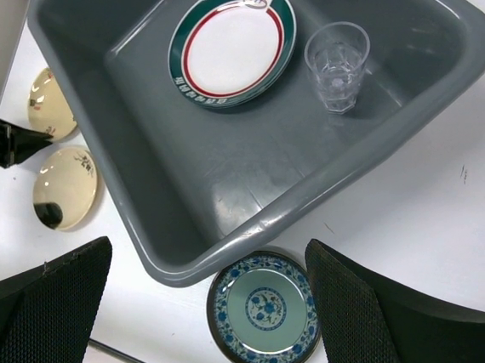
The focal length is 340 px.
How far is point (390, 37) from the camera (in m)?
0.360
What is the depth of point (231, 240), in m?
0.306
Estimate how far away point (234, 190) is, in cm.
47.4
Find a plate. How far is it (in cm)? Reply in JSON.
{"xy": [231, 48], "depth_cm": 50.4}
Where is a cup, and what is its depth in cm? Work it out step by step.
Pixel: (336, 53)
Edges: (325, 107), (343, 22)
Apparent size = sqrt((343 - 325)^2 + (107 - 22)^2) = 87 px
Physical size: about 9.7 cm
Distance = focal length * physical size / apparent size = 340 * 9.7 / 87 = 37.9 cm
